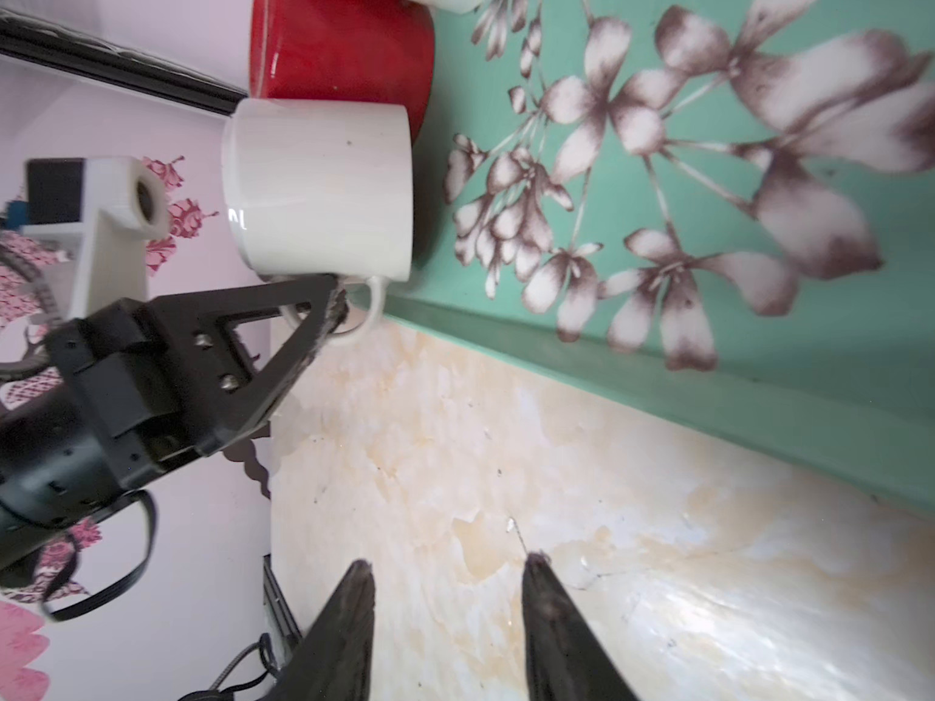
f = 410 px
(1) What lateral offset do the fingertips have to make up to be aligned with the red mug near column 340, row 48?
Solution: 5.5 cm left.
(2) What planar move lines the claw up with the tray near column 826, row 409, no forward motion?
Solution: 8.3 cm right / 3.7 cm up.
(3) What is the forward (approach-axis) distance from the jaw tips to the red mug near column 340, row 48?
Solution: About 18.1 cm.
(4) Along the hand's up/down axis, how far is the red mug near column 340, row 48 from the gripper's pointing line?
Solution: 12.2 cm up.
